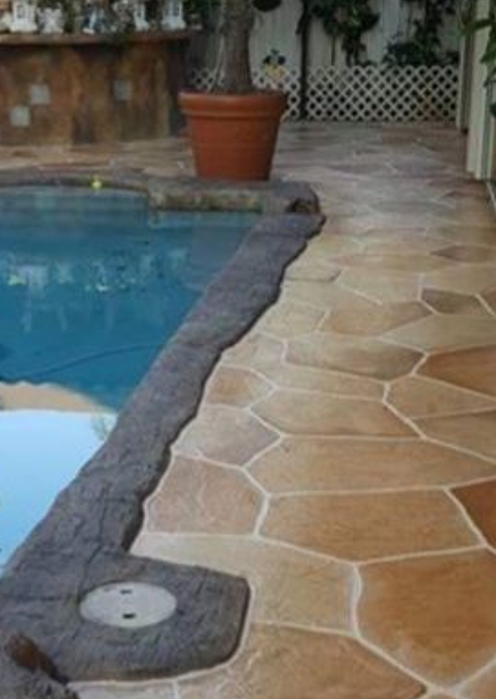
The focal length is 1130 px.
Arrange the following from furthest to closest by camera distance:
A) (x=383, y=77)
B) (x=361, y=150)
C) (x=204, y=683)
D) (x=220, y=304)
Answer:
1. (x=383, y=77)
2. (x=361, y=150)
3. (x=220, y=304)
4. (x=204, y=683)

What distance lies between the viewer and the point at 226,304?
465cm

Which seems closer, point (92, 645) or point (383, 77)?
point (92, 645)

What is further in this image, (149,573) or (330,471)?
(330,471)

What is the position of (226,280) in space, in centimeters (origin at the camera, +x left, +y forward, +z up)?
(10, 500, 30)

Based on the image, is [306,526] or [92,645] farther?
[306,526]

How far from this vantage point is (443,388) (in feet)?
12.6

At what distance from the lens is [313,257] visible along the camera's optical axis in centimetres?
562

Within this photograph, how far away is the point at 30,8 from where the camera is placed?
9.53 metres

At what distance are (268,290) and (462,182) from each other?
330 cm

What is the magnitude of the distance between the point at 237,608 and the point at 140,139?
7.78 meters

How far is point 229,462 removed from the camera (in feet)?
10.6

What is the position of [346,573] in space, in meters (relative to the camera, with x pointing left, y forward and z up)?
(-0.22, 2.63, -0.51)

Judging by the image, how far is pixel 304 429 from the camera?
11.4ft

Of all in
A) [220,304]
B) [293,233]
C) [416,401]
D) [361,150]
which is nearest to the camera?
[416,401]

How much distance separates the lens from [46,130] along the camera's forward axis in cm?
956

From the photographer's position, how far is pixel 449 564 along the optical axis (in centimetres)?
268

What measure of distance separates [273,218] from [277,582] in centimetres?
393

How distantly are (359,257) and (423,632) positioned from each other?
340cm

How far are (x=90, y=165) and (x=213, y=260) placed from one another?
2.53 meters

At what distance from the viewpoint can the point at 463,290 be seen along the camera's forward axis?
5079 millimetres

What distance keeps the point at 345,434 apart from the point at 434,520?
60 centimetres

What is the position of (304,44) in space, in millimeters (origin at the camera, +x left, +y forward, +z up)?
(-563, 11151, 3024)
